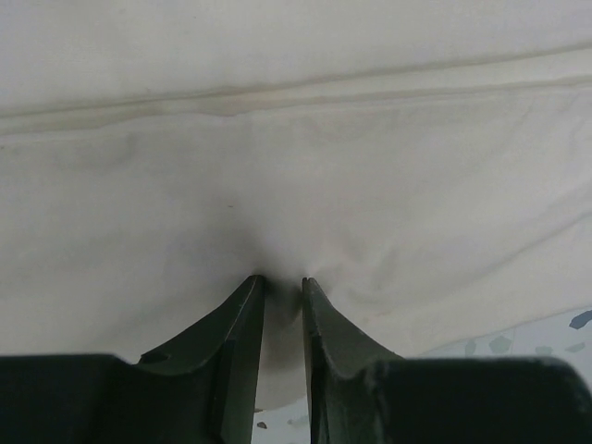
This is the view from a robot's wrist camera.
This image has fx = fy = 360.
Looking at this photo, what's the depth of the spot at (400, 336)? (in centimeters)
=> Roughly 18.3cm from the viewpoint.
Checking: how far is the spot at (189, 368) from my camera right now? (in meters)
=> About 0.060m.
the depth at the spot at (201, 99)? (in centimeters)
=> Its depth is about 12.2cm.
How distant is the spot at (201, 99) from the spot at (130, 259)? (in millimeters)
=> Close to 67mm.
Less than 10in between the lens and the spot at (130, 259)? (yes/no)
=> yes
